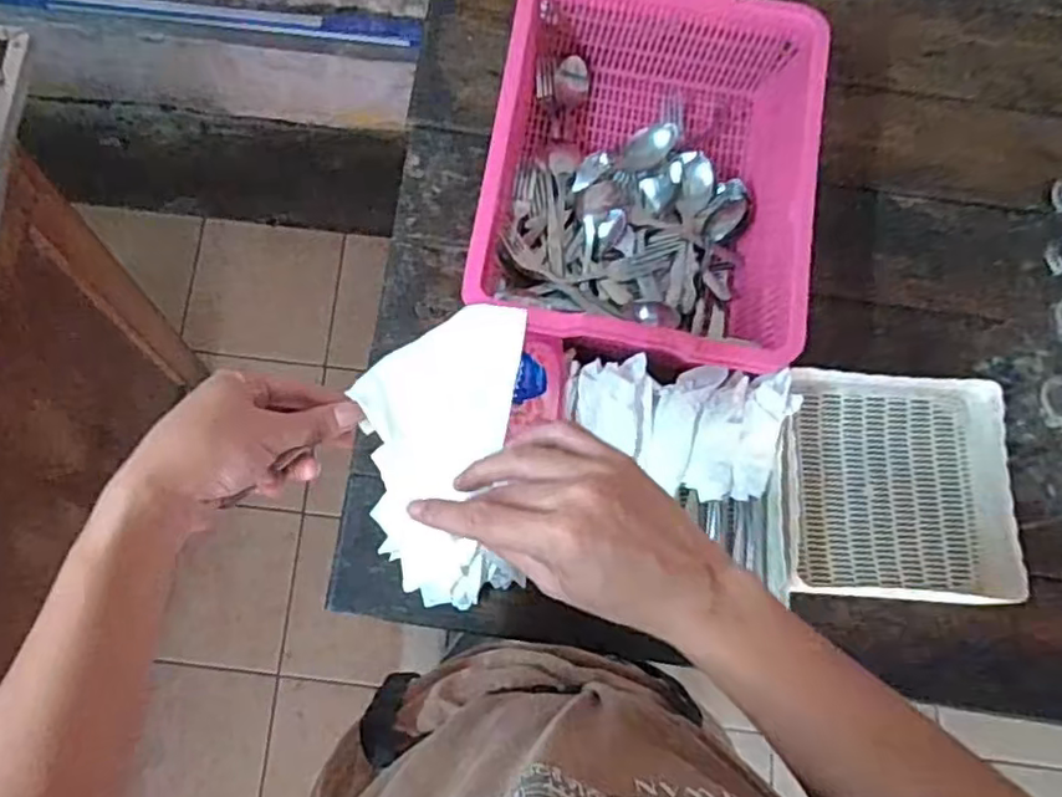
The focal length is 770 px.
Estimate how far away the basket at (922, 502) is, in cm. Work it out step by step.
Opposite edges: (788, 488), (1012, 488)
Real size ≈ 21.8 cm
Size in pixels = 1012 − 788 = 224 px
Distance = focal length × real size ÷ size in pixels = 770 × 21.8 ÷ 224 = 74.9 cm
